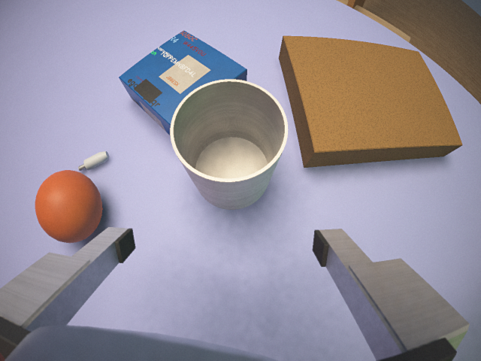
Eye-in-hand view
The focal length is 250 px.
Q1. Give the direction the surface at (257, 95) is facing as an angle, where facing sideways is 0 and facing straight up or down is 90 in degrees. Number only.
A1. 0

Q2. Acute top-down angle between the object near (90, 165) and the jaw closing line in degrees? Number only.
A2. 24

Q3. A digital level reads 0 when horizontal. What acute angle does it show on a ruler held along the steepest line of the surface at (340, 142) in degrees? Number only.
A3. 0

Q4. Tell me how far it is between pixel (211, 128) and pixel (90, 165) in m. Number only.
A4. 0.135

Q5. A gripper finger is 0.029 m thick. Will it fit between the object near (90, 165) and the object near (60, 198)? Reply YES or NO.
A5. NO

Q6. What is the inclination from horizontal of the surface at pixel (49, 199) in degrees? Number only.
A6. 7

